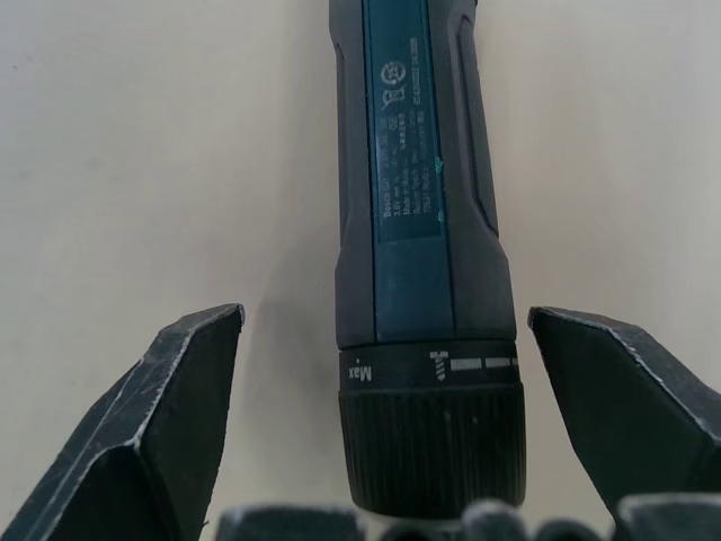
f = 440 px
How far would I have to move to get from the spot at pixel (427, 175) to the black collar at (434, 427) in a straight line in meters?
Answer: roughly 0.049 m
Camera-to-black collar at (434, 427) range in meters?
Answer: roughly 0.082 m
Measure how far the spot at pixel (346, 351) and the spot at pixel (361, 436) are from each other. (Unit: meters)
Answer: roughly 0.017 m
farther from camera: the spot at pixel (631, 438) or the spot at pixel (346, 351)?
Answer: the spot at pixel (346, 351)
Range to the spot at pixel (361, 436) in meters?
Answer: roughly 0.087 m
how far between the spot at pixel (558, 356) and the spot at pixel (553, 374)
(Unit: meters)
Answer: roughly 0.005 m
I'd like the distance from the camera to the spot at pixel (553, 374). (Unit: meters)
Answer: roughly 0.092 m
Report the depth value at the spot at pixel (427, 175). (Unit: meters)
Answer: roughly 0.090 m
